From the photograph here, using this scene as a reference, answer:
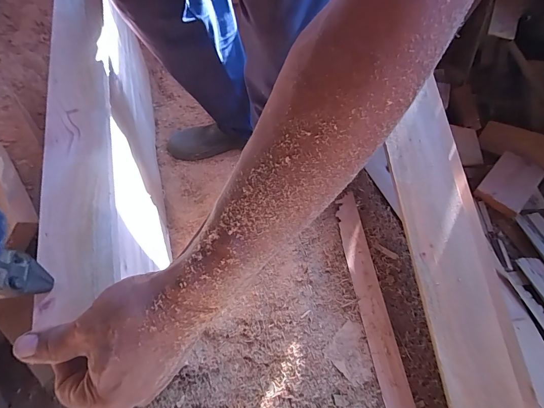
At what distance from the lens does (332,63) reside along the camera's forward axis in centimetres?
15.3

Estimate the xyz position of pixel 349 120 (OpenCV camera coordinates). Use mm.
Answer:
(38, -41, 153)

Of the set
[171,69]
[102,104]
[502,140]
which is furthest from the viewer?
[502,140]

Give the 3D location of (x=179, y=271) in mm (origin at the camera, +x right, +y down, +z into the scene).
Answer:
(-55, 40, 192)

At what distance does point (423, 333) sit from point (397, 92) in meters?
0.69

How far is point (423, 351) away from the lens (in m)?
0.67

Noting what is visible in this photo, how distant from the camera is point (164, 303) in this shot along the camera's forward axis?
0.620ft

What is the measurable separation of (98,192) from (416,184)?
0.56 meters

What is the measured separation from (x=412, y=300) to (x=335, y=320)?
187 mm

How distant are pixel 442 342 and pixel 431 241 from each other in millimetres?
182

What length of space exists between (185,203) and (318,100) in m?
0.68

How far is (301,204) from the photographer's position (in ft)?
0.58

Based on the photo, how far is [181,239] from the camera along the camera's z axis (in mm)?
746

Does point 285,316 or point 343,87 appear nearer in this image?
point 343,87

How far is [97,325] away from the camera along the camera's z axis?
19.3cm

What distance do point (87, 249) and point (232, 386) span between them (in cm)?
48.5

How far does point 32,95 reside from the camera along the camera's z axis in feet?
2.98

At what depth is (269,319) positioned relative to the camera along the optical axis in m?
0.67

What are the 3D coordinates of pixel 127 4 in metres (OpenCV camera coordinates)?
(-0.238, -0.330, 0.537)

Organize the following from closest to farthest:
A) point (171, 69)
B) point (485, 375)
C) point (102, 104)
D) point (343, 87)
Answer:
point (343, 87), point (102, 104), point (485, 375), point (171, 69)

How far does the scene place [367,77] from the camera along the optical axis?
0.14m

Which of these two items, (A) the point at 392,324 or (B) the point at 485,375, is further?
(A) the point at 392,324

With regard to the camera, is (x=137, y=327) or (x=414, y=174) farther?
(x=414, y=174)
